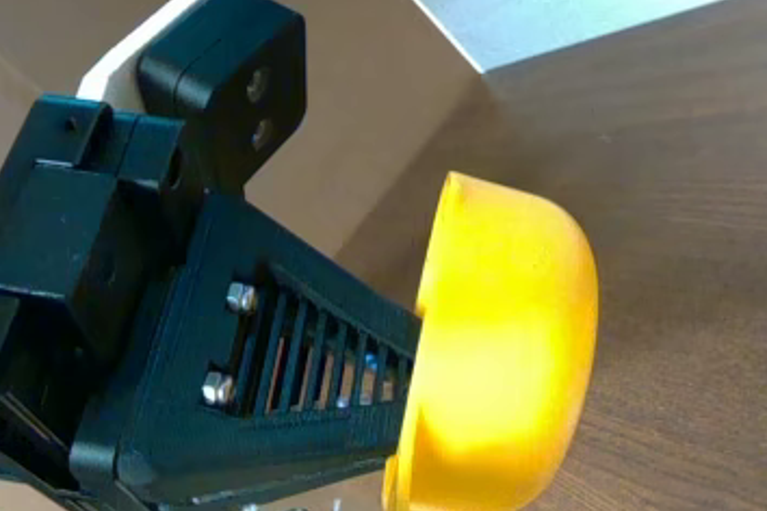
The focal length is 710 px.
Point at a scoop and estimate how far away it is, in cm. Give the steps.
Pixel: (510, 278)
Edge pixels: (403, 423), (563, 452)
Size in the image = sqrt((563 - 403)**2 + (452 - 423)**2) = 163 px
Actual size ~ 2.7 cm
Depth = focal length * actual size / size in the image = 710 * 2.7 / 163 = 11.8 cm
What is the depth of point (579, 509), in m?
0.363
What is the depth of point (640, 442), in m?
0.363
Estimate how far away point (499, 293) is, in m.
0.112
